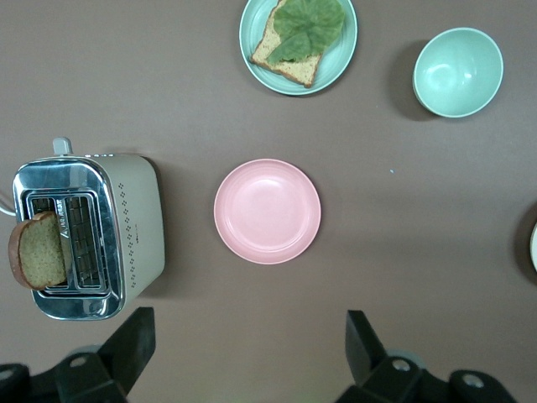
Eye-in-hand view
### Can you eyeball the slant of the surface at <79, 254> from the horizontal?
Approximately 16 deg

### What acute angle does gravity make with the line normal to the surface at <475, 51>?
Approximately 42 deg

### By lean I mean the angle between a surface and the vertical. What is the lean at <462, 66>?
Approximately 72 deg

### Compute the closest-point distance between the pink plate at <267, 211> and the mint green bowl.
Approximately 23 cm

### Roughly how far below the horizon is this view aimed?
Approximately 80 deg

